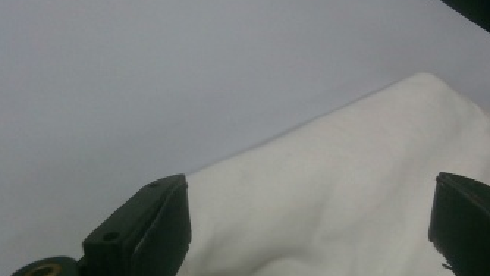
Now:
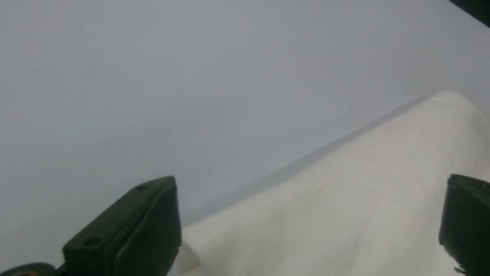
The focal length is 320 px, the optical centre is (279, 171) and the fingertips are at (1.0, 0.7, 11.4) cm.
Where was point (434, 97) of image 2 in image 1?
[410, 78]
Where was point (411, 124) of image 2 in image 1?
[385, 101]
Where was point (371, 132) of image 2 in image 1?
[346, 109]
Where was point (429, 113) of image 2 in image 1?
[403, 92]
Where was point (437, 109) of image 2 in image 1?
[412, 88]
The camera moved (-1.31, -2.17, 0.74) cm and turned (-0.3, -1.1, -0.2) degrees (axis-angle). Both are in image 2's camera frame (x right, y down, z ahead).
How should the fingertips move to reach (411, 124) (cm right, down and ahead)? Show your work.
Match in image 1: (385, 101)
Lens distortion: small
Without the rotation = (385, 101) rotated by (0.3, 1.1, 0.2) degrees = (392, 99)
Shift in y = 99 - 124 = -25 px
Pixels from centre = 99 - 171 = -72 px
Depth = (focal length · move down - pixels from centre · move ahead) / shift = (320 · (-2.17) - (-72) · 0.74) / (-25) = (-694.4 - (-53.28)) / (-25) = -641.12 / (-25) = 25.6 cm
Right of the camera ≈ 10.7 cm
Down from the camera ≈ -3.9 cm
From the fingertips = (right, down, depth) - fingertips = (10.7, -3.9, 25.6) - (1.0, 0.7, 11.4) = (9.7, -4.6, 14.2) cm
Between the fingers? no
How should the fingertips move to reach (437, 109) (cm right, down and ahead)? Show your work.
Match in image 1: (412, 88)
Lens distortion: small
Without the rotation = (412, 88) rotated by (0.3, 1.1, 0.2) degrees = (420, 86)
Shift in y = 86 - 109 = -23 px
Pixels from centre = 86 - 171 = -85 px
Depth = (focal length · move down - pixels from centre · move ahead) / shift = (320 · (-2.17) - (-85) · 0.74) / (-23) = (-694.4 - (-62.9)) / (-23) = -631.5 / (-23) = 27.5 cm
Right of the camera ≈ 13.8 cm
Down from the camera ≈ -5.4 cm
From the fingertips = (right, down, depth) - fingertips = (13.8, -5.4, 27.5) - (1.0, 0.7, 11.4) = (12.8, -6.1, 16.1) cm
Between the fingers? no
